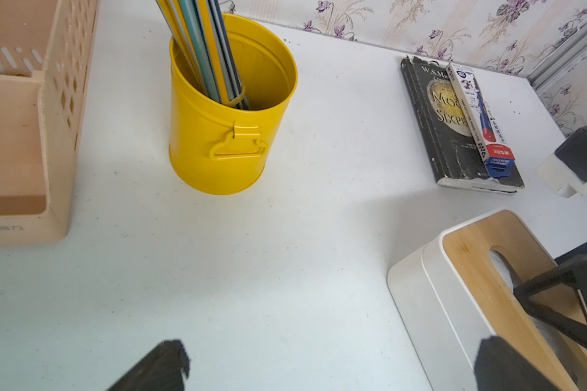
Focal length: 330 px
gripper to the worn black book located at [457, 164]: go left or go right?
right
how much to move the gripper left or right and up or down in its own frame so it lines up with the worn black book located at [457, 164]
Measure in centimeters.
right by 16.7 and down by 10.5
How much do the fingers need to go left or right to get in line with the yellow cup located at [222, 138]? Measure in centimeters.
left by 8.1
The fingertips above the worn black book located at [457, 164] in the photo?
no
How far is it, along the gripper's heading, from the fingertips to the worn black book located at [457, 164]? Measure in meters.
0.333
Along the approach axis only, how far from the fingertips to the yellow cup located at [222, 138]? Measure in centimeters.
15.8
